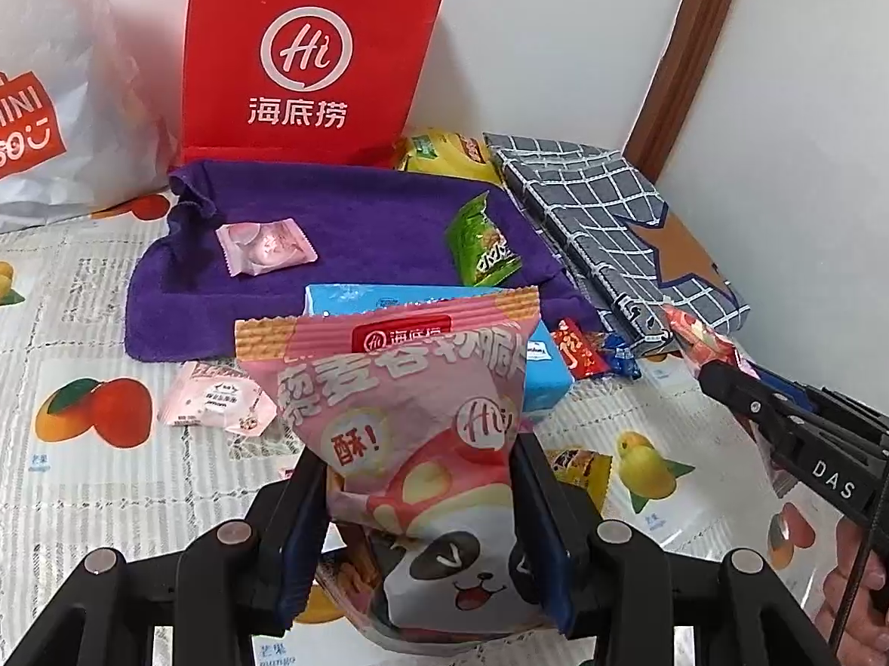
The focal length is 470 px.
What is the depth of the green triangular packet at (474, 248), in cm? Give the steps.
Real size ≈ 4.8 cm
Edge pixels: (453, 260), (501, 234)
Size in the image = √((501 − 453)² + (260 − 234)²) = 55 px
Depth = focal length × real size ÷ size in the image = 470 × 4.8 ÷ 55 = 41.0 cm
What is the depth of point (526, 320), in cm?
12.0
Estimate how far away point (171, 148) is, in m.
0.42
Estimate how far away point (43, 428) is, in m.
0.21
